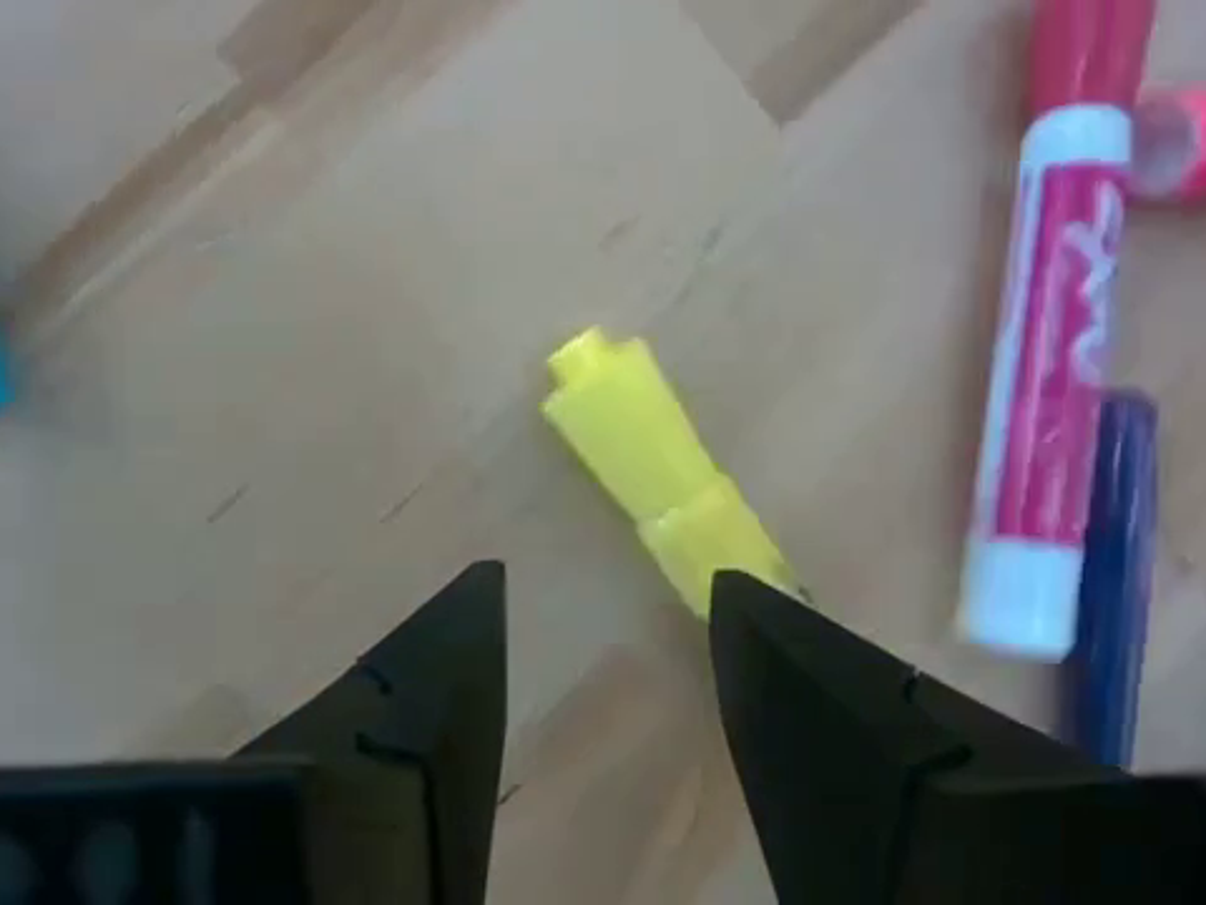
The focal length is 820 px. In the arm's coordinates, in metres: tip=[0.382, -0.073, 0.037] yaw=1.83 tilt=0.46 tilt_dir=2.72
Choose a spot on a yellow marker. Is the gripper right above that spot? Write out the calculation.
Yellow marker: at (659, 478)
Going straight down, the gripper lands at: (571, 581)
Gap right in the image ≈ 0.009 m
Gap up in the image ≈ 0.016 m
Image right, in the arm's axes = (cos(yaw), sin(yaw)) = (cos(1.83), sin(1.83)) = (-0.256, 0.967)
Image up, in the arm's axes = (-sin(yaw), cos(yaw)) = (-0.967, -0.256)
Move = gap right × image right + gap up × image up = 0.009 × (-0.256, 0.967) + 0.016 × (-0.967, -0.256) = (-0.018, 0.005) m
Target = tip + move = (0.382, -0.073) + (-0.018, 0.005) = (0.364, -0.068) m
Length of the move = √((-0.018)² + 0.005²) = 0.019 m
Lined up (within 0.02 m)? 0.019 < 0.02, so yes
